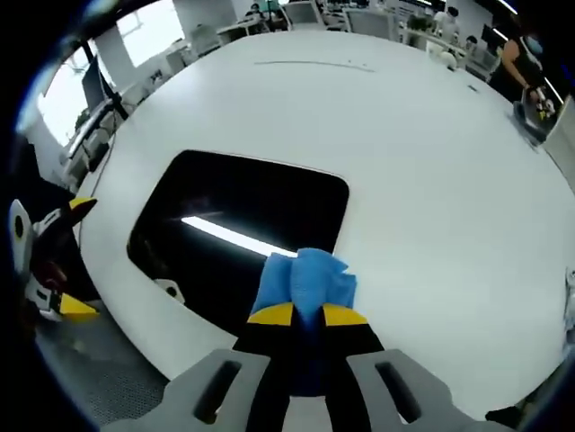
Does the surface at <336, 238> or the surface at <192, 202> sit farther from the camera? surface at <192, 202>
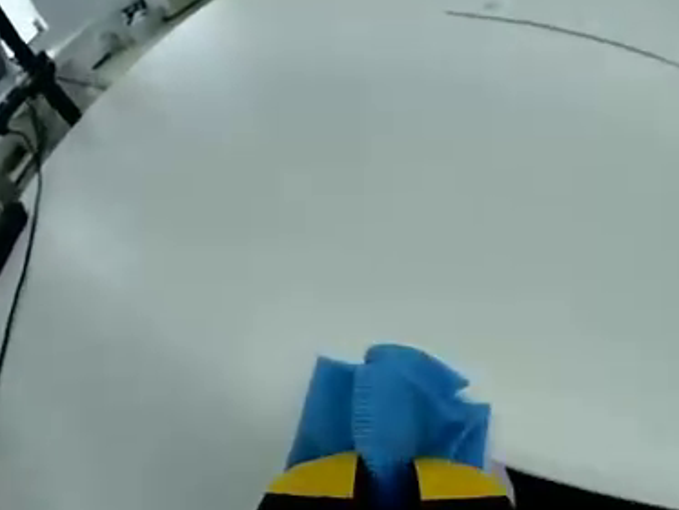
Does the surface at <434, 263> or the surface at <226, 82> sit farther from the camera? surface at <226, 82>
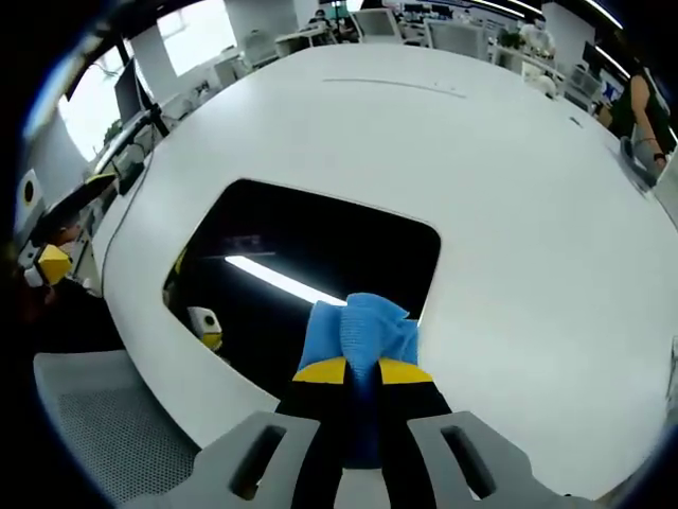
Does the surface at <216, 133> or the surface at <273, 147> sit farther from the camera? surface at <216, 133>
